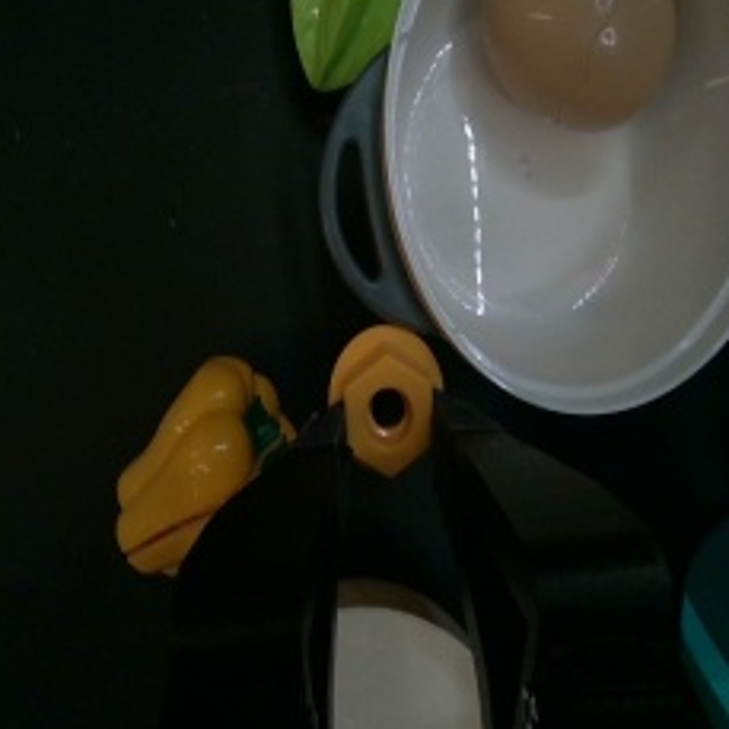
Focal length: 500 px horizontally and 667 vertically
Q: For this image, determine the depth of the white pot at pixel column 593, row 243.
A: Approx. 19.0 cm
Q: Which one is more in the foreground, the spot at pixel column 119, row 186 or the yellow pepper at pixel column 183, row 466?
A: The yellow pepper at pixel column 183, row 466
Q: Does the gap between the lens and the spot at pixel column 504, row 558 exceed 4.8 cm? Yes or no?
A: Yes
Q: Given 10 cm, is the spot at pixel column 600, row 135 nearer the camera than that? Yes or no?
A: No
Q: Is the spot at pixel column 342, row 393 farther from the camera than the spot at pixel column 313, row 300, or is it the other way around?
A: The spot at pixel column 313, row 300
